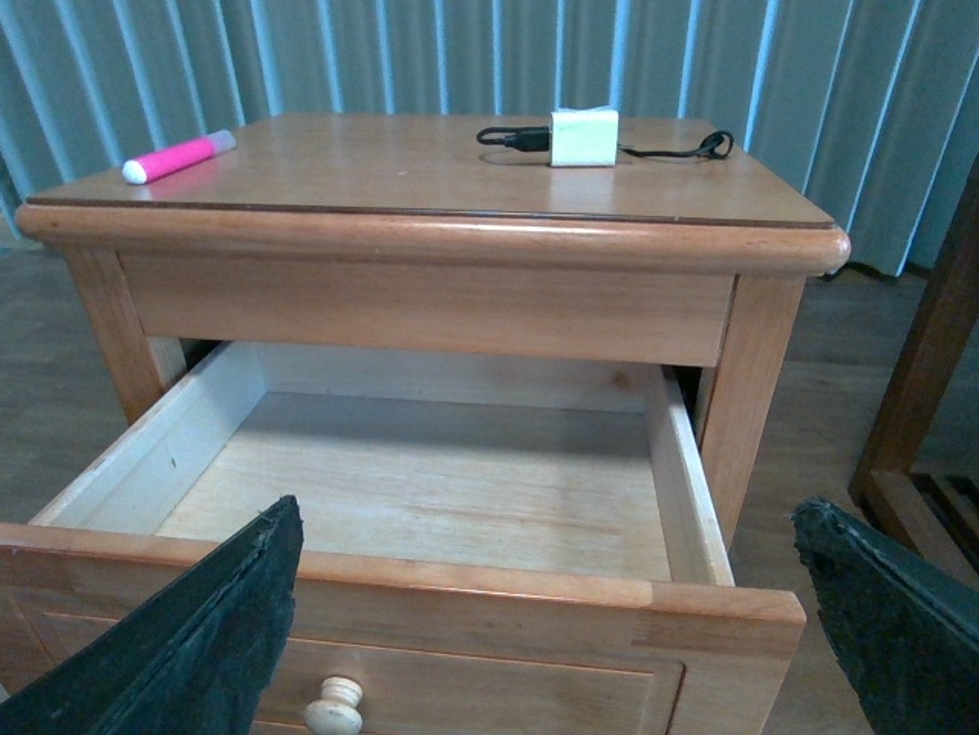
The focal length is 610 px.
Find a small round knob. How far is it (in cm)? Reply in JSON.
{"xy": [334, 689], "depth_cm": 26.9}
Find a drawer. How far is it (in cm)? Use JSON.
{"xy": [575, 542], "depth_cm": 39.7}
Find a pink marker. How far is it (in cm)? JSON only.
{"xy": [144, 169], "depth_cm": 40.5}
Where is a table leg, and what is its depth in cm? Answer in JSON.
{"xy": [767, 299], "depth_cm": 35.1}
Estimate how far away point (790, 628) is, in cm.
22.8
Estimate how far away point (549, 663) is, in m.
0.253
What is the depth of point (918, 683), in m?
0.076
